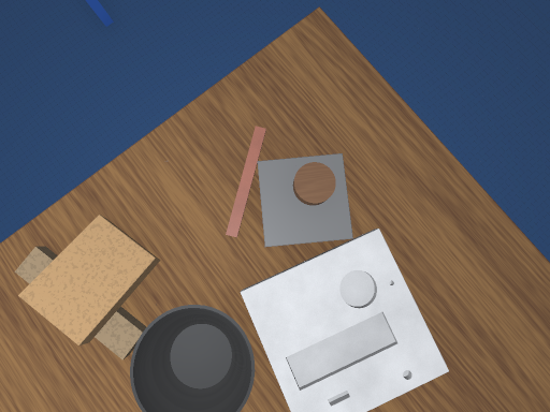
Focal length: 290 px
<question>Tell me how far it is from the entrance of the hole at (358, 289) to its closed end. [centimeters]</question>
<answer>0.7</answer>
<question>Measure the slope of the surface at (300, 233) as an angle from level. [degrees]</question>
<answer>0</answer>
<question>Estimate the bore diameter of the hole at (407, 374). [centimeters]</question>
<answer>0.8</answer>
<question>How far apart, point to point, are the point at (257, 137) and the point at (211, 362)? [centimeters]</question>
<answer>22.8</answer>
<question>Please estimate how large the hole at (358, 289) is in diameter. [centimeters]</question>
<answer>3.6</answer>
